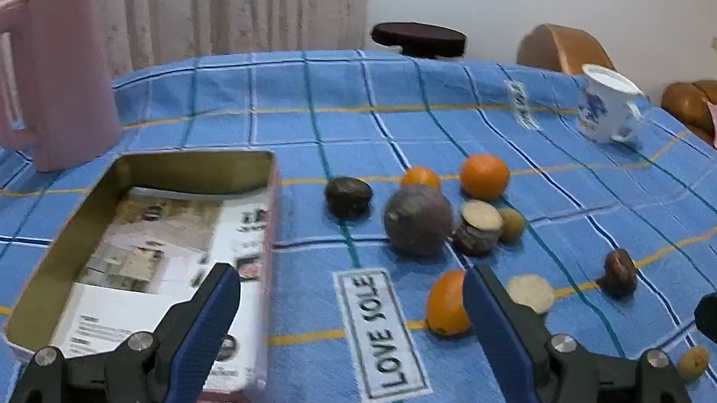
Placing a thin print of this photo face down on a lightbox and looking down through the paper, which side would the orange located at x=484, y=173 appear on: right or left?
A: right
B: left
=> B: left
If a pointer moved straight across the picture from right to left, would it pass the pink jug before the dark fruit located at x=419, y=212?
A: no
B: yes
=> A: no
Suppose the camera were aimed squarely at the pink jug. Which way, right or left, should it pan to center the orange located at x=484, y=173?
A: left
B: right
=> B: right
